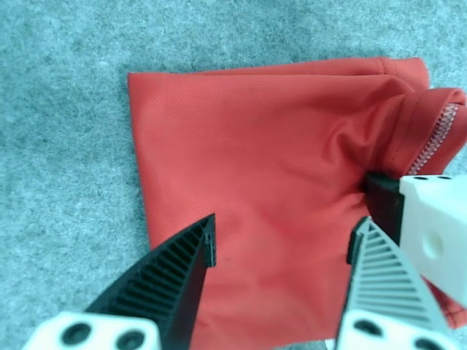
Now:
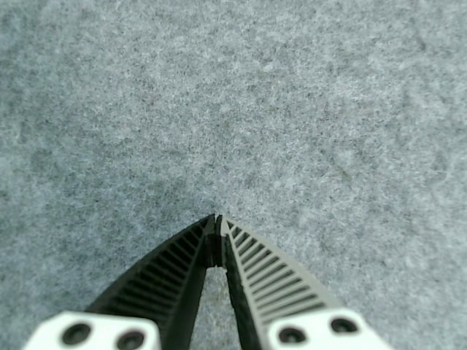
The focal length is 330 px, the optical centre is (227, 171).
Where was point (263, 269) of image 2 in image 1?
moved
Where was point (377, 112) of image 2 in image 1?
hidden
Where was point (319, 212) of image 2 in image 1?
out of view
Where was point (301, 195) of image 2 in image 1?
out of view
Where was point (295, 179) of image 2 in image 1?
out of view
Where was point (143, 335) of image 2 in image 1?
on the gripper
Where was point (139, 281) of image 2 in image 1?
on the gripper
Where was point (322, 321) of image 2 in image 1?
on the gripper
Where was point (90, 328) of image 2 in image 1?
on the gripper
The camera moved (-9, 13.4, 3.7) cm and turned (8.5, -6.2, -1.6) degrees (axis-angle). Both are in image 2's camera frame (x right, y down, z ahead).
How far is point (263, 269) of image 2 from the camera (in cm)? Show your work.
Match in image 1: it moved, so can't triangulate
Depth ≈ 9.8 cm
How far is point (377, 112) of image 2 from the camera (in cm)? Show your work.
Match in image 1: hidden, so can't triangulate
Depth ≈ 15.1 cm
